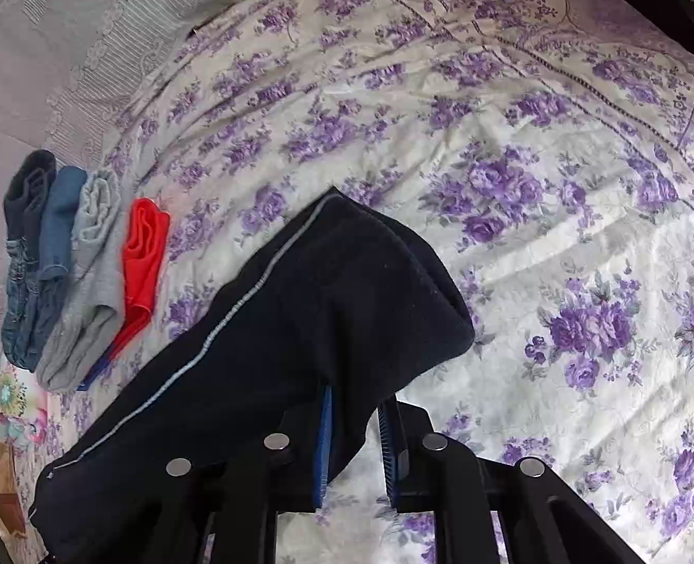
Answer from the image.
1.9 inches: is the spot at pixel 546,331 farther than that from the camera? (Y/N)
Y
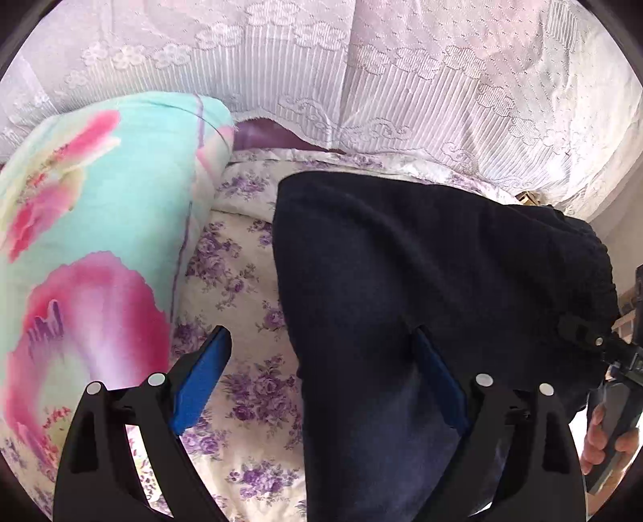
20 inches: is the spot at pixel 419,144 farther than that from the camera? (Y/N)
N
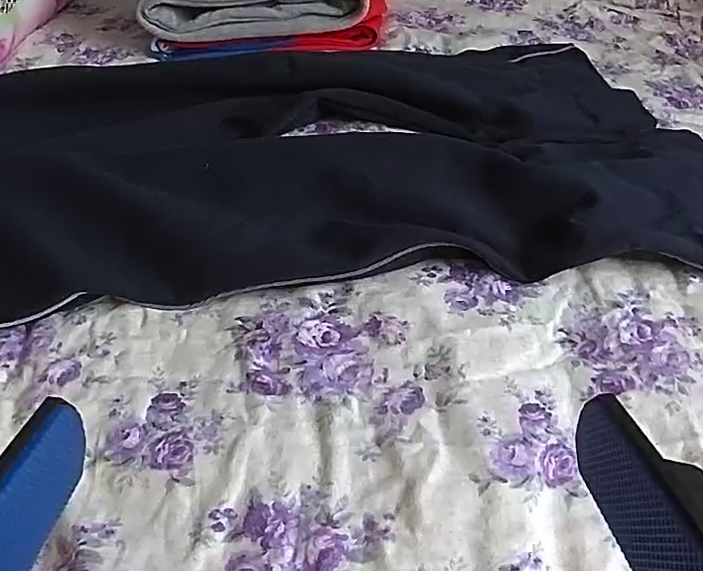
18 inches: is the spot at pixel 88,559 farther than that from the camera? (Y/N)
N
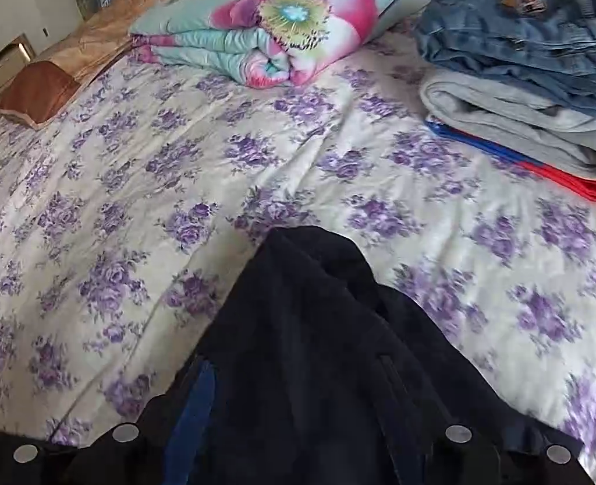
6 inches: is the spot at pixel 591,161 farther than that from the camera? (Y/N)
Y
